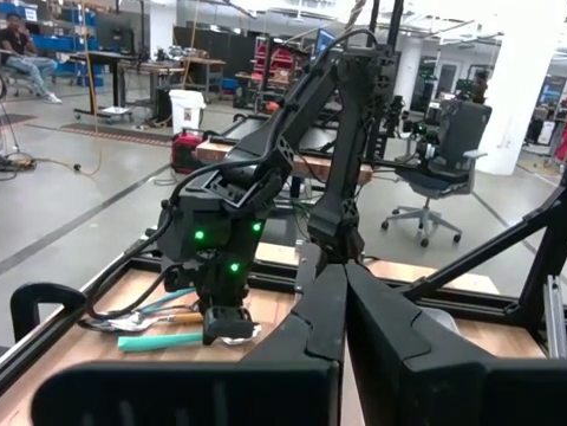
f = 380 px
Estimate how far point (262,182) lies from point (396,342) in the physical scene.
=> Approx. 15.9 in.
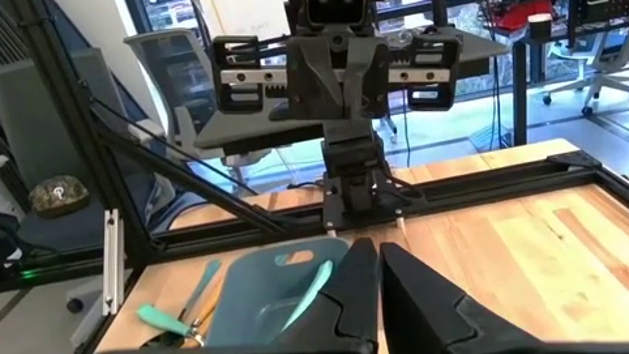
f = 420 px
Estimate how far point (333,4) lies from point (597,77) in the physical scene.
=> Approx. 136.7 in.
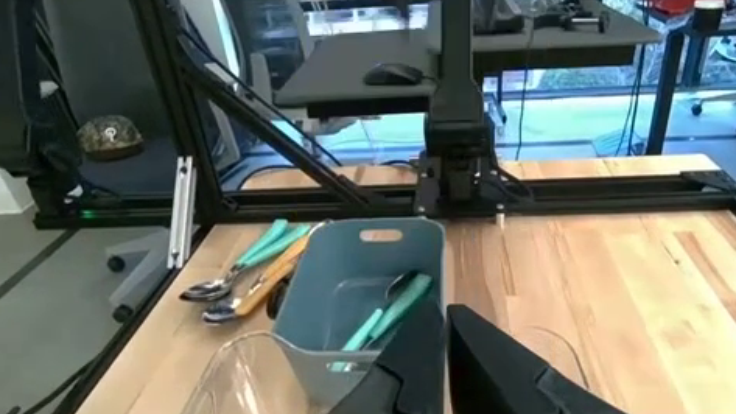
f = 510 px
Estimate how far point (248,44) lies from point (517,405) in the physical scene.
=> Approx. 95.7 in.
